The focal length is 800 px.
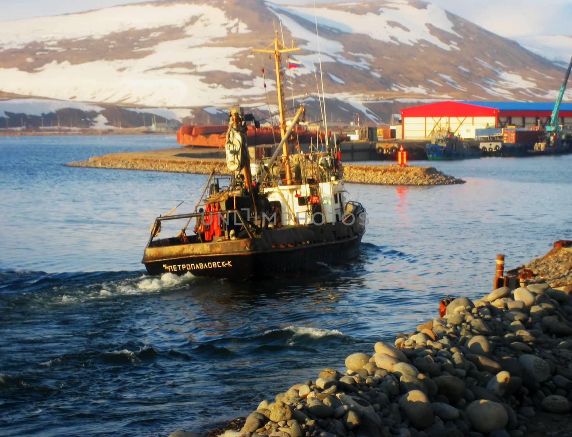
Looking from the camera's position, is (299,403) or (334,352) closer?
(299,403)

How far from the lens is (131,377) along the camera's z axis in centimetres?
1323

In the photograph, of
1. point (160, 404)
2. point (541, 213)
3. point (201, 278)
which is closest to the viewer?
point (160, 404)

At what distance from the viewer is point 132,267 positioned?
2394 cm

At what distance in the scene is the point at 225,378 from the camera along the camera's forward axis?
1317 cm

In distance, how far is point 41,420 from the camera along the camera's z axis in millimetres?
11333

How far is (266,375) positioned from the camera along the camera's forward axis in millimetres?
13239

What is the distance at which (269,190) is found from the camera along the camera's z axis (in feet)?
77.0

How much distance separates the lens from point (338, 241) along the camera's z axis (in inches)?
936

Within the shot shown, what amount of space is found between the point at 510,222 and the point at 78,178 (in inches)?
1500

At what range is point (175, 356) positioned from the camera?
47.8ft

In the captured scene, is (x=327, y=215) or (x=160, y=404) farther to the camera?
(x=327, y=215)

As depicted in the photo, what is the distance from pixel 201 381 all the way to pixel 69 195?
37026 mm

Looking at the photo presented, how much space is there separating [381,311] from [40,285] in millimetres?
8945

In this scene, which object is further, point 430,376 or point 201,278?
point 201,278

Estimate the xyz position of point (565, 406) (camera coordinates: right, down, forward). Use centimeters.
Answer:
(368, 248, 1062)

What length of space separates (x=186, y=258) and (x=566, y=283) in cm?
949

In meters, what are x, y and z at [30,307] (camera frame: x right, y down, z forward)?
(-5.80, 2.02, 18.24)

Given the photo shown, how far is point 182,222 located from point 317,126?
9.73m

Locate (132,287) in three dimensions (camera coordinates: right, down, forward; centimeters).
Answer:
(-395, 176, 2068)

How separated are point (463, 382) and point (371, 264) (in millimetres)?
14482

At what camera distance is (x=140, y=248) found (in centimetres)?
2722

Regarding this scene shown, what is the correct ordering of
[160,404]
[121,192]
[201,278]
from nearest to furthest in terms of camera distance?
[160,404]
[201,278]
[121,192]
